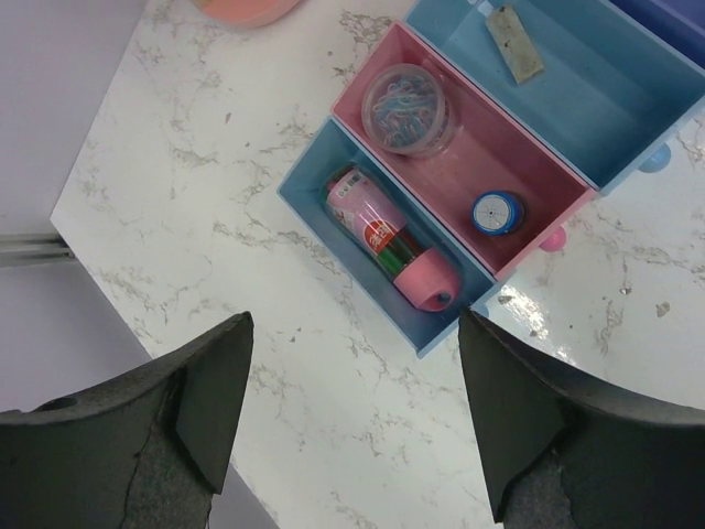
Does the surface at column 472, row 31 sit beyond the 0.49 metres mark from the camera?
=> no
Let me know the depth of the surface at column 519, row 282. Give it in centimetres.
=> 33 centimetres
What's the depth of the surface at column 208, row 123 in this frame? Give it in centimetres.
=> 45 centimetres
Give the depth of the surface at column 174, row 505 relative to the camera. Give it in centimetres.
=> 9 centimetres
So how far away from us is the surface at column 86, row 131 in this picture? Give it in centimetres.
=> 53 centimetres
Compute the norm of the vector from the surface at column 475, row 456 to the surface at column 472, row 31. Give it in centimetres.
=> 34 centimetres
